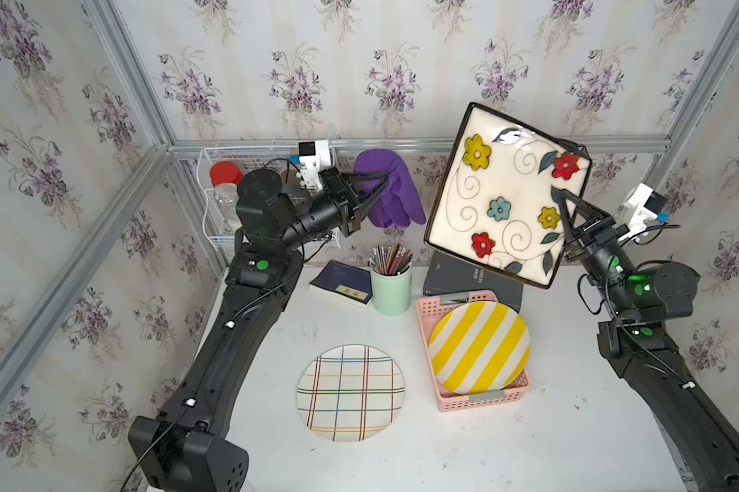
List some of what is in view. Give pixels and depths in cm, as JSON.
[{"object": "round yellow striped plate", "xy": [473, 348], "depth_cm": 98.7}, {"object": "pink perforated plastic basket", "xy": [430, 307], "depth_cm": 105.9}, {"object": "coloured pencils bundle", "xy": [386, 261], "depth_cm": 105.7}]
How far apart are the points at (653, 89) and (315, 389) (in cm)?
102.6
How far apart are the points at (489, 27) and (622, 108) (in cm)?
36.4
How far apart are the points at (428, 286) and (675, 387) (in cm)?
70.8
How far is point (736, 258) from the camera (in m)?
0.82
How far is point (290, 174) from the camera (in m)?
0.61
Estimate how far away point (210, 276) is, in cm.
121.4
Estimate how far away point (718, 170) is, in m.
0.85
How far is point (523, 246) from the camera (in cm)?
59.7
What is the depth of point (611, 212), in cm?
115.1
